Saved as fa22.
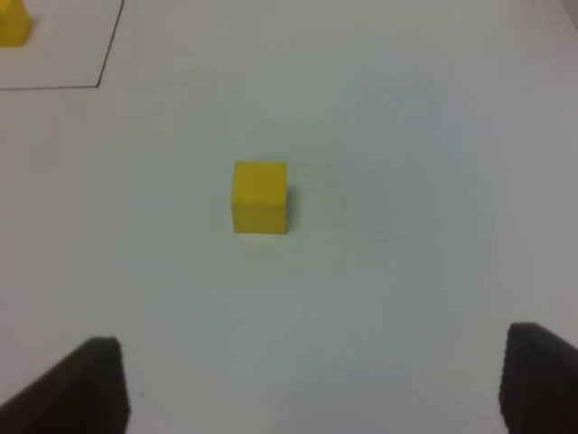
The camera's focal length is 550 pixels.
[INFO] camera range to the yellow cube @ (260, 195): 0.389 m
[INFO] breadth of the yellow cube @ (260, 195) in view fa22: 0.039 m
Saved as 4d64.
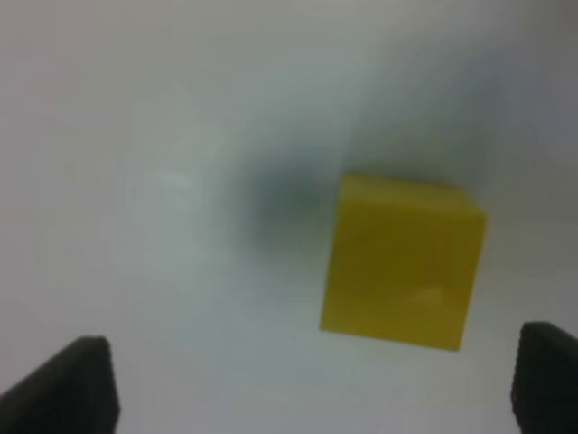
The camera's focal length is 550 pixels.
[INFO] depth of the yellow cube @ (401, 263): 0.142 m
